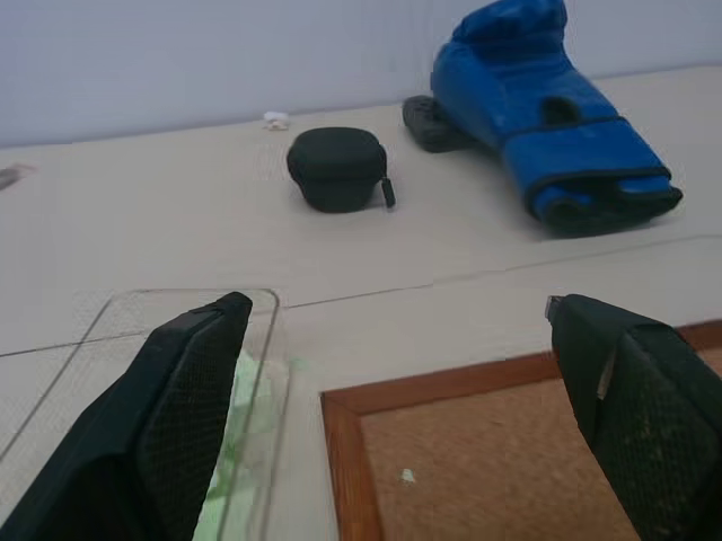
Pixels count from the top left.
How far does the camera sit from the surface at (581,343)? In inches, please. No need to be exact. Roughly 3 in from the viewpoint.
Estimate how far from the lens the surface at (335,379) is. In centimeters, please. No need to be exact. Depth: 27 cm.
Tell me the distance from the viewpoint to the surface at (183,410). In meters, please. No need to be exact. Roughly 0.07 m.
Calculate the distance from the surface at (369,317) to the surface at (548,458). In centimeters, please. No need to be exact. Roughly 14 cm.
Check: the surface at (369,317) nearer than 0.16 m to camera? No.
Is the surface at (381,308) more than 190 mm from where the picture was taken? Yes.
